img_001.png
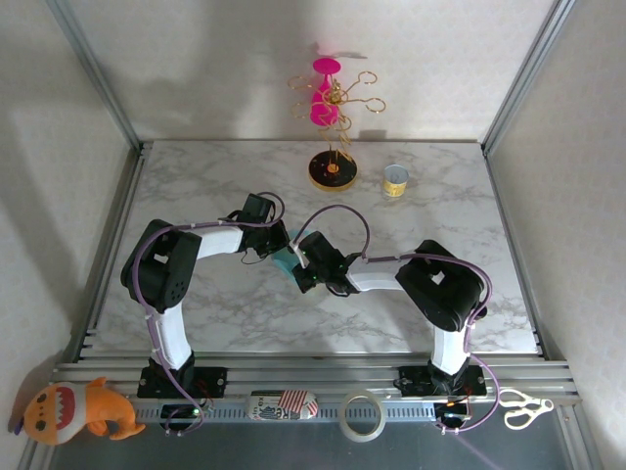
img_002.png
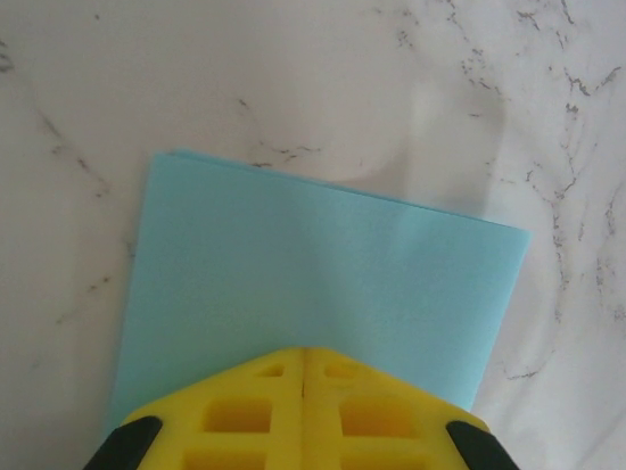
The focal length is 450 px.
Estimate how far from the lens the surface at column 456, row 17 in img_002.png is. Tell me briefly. Its depth is about 3.7 inches.
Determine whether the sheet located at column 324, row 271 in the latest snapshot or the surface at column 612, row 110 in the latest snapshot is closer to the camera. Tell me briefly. It's the sheet located at column 324, row 271 in the latest snapshot.
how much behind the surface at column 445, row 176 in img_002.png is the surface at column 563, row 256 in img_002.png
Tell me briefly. Approximately 1.7 inches.
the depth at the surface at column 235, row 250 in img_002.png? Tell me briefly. 3.0 inches, roughly.
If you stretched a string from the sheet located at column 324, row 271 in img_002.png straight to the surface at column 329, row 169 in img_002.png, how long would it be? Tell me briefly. 0.8 inches or so.
